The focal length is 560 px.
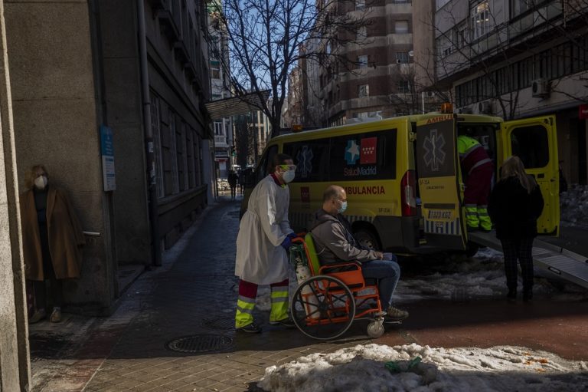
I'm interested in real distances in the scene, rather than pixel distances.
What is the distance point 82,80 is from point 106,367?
3.31m

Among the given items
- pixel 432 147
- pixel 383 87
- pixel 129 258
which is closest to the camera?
pixel 432 147

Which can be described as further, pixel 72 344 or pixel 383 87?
pixel 383 87

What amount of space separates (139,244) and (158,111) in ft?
12.0

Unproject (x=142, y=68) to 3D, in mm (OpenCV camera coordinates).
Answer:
(-2724, -2290, 10180)

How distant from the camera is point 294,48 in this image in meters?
17.8

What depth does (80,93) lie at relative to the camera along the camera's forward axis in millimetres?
6527

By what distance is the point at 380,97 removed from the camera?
5350cm

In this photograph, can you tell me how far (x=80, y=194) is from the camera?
662 cm

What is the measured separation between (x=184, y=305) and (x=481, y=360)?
398 centimetres

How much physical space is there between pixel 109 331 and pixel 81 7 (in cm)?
368

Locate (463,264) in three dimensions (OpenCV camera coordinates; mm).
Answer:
(2720, 1093, 9062)

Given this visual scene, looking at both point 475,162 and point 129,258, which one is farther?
point 129,258

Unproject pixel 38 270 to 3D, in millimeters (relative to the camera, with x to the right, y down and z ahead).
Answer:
(-2835, 825, 6273)

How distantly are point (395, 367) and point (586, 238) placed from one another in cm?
1009

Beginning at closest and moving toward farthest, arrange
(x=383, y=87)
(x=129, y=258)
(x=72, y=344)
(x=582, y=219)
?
(x=72, y=344), (x=129, y=258), (x=582, y=219), (x=383, y=87)

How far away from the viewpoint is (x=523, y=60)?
2378 cm

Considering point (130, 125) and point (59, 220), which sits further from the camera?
point (130, 125)

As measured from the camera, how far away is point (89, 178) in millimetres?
6594

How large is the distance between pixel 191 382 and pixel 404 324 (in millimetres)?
2474

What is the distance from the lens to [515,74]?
966 inches

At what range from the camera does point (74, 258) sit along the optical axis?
6.45m

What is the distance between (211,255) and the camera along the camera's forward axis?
1145 cm
